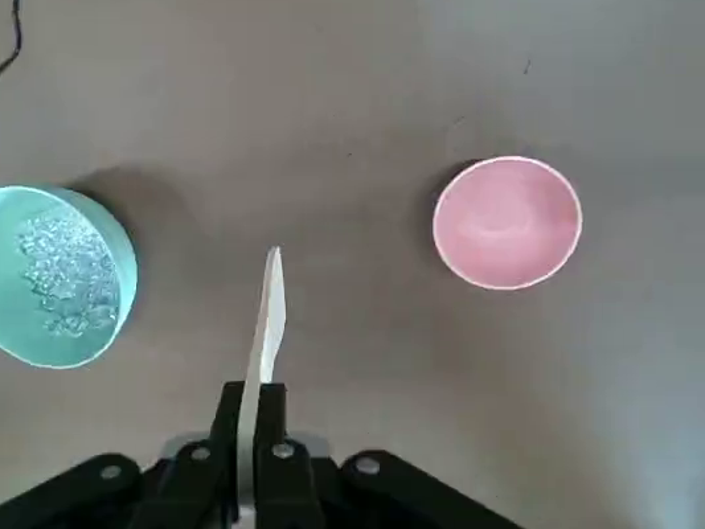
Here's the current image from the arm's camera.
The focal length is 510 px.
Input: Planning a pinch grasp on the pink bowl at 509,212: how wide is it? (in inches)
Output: Roughly 4.7 inches
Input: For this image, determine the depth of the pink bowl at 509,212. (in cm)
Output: Roughly 47.1 centimeters
